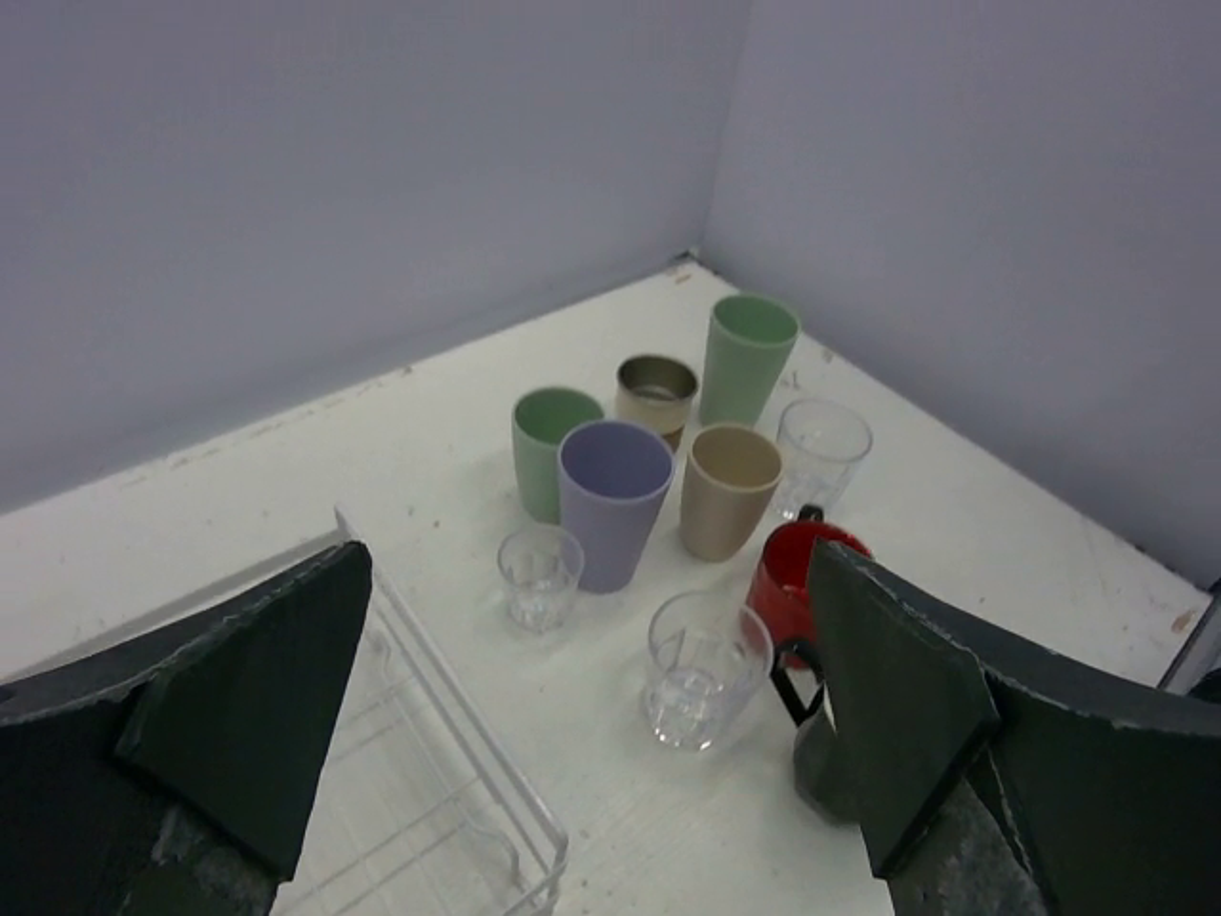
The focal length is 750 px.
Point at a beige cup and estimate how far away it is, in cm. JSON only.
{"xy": [735, 468], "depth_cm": 64.8}
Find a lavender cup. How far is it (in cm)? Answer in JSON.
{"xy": [617, 466], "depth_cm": 59.7}
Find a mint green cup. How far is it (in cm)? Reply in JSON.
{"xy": [735, 376], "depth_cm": 71.3}
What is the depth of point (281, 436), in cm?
69.8
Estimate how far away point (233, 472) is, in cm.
65.9
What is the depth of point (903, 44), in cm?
76.0
